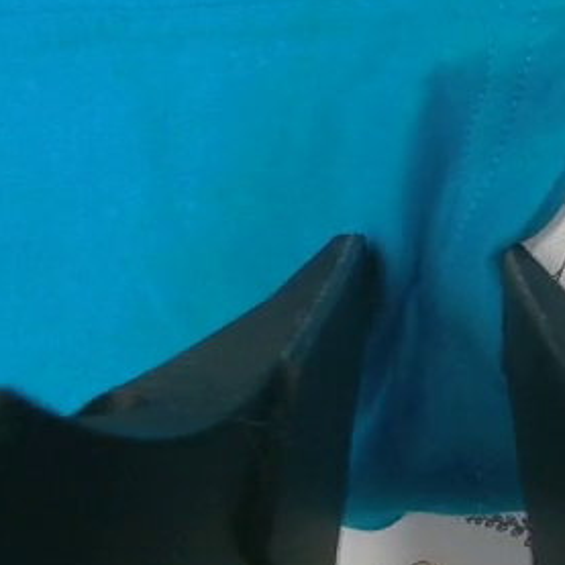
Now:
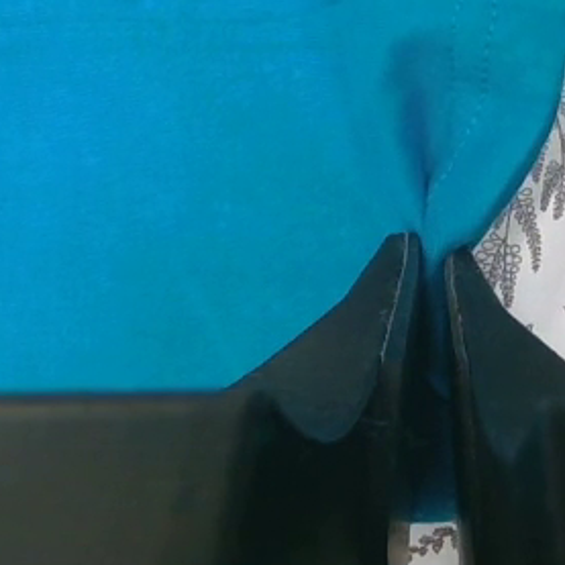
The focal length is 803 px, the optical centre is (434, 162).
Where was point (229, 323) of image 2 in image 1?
hidden
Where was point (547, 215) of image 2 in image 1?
out of view
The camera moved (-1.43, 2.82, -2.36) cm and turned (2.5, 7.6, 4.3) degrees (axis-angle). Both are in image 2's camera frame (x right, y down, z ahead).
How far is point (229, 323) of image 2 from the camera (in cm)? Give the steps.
Same point in image 1: hidden, so can't triangulate
Depth by eye: about 17.5 cm
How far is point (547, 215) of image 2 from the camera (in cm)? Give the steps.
Same point in image 1: out of view, so can't triangulate
Depth by eye: about 17.5 cm
